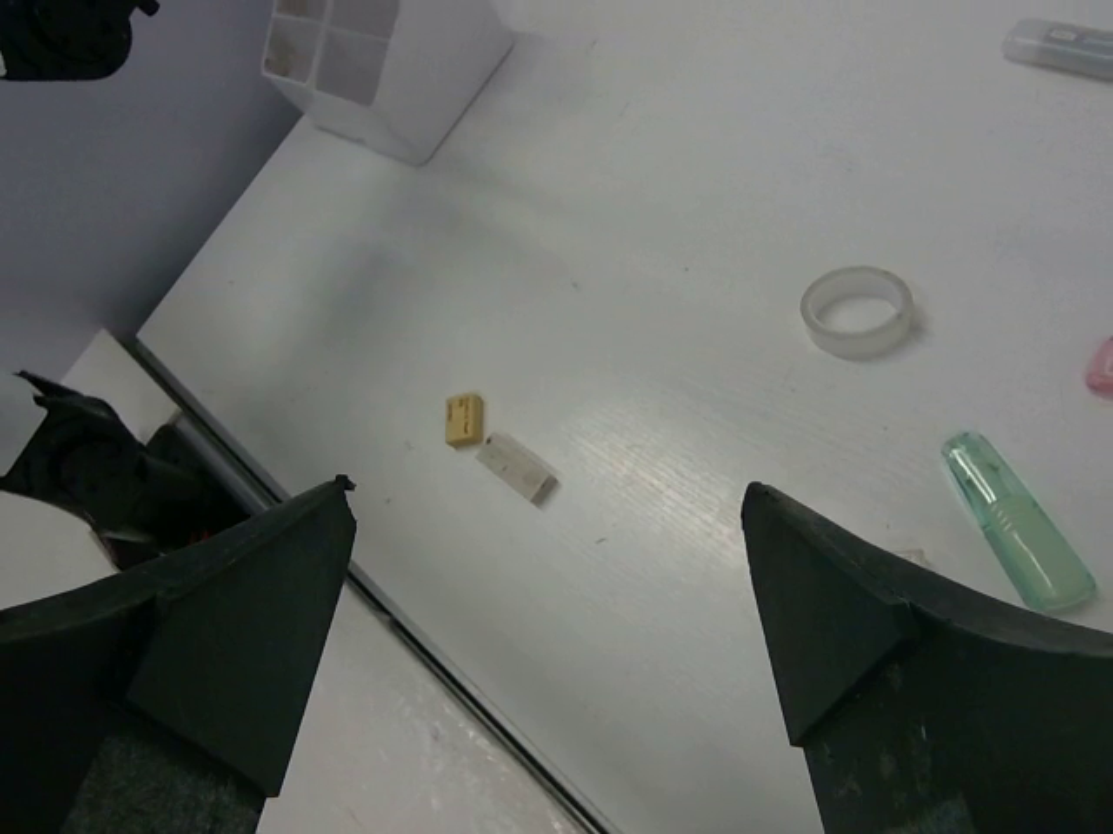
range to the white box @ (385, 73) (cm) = 51.3
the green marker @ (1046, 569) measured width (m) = 0.025
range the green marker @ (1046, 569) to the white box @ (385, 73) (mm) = 523
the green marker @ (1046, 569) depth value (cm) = 28.4
